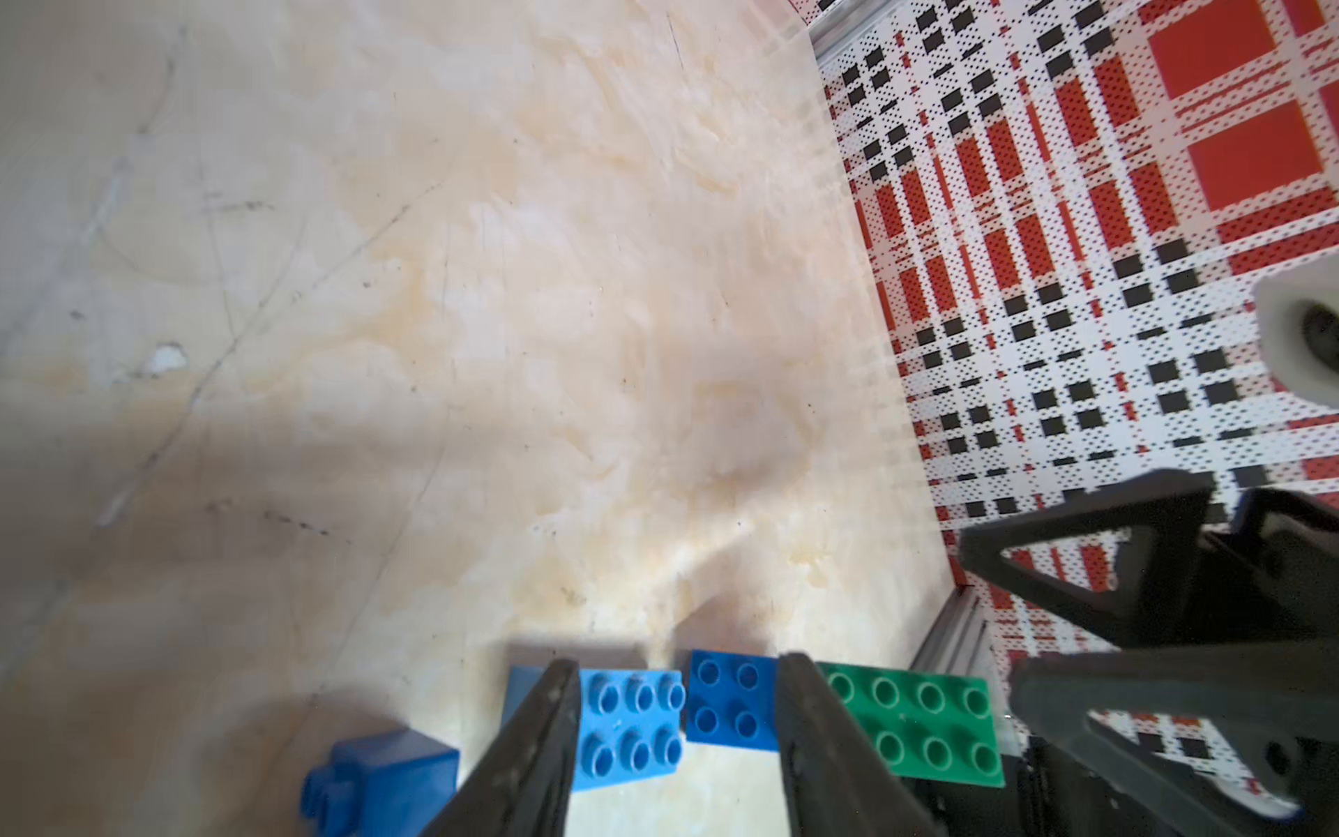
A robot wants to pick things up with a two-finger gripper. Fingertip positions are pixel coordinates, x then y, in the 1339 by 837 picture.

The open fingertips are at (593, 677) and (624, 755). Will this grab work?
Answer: No

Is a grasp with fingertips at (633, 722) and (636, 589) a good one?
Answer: No

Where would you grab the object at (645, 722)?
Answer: [[600, 813], [617, 632]]

